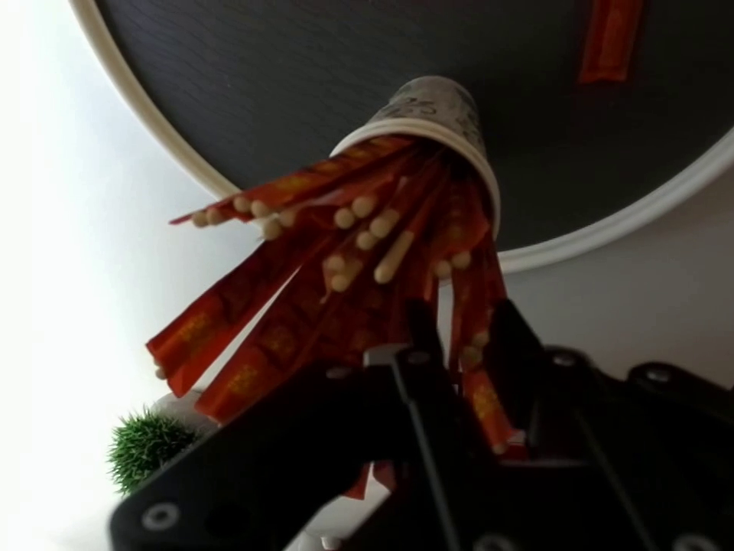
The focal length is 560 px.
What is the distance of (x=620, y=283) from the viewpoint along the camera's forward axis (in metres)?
0.422

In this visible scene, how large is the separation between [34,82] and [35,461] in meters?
0.572

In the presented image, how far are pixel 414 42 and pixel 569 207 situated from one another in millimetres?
148

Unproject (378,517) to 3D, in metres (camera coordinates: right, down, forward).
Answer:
(0.002, 0.037, 0.086)

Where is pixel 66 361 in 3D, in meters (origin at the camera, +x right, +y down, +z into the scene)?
(-0.335, 0.096, 0.617)

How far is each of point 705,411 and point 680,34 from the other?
274 millimetres

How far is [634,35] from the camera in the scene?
1.024ft

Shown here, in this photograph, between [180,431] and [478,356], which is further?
[180,431]

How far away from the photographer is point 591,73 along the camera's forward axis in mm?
326

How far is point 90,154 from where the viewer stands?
1.466 ft

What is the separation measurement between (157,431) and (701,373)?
485 millimetres

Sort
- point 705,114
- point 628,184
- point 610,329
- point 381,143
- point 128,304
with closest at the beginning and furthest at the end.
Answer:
point 381,143, point 705,114, point 628,184, point 610,329, point 128,304

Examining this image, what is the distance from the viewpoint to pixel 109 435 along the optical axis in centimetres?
68.5

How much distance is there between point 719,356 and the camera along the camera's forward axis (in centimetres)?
44.4

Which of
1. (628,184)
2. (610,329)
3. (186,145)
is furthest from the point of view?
(610,329)

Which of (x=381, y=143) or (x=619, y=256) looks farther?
(x=619, y=256)

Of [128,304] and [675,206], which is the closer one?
[675,206]

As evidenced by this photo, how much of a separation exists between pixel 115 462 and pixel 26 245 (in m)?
0.231

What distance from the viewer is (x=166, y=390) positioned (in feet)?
1.993

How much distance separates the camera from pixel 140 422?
1.808ft

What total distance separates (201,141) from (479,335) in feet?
0.981

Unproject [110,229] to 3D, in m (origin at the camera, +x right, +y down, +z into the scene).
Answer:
(-0.226, -0.041, 0.489)

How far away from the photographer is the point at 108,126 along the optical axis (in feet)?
1.403
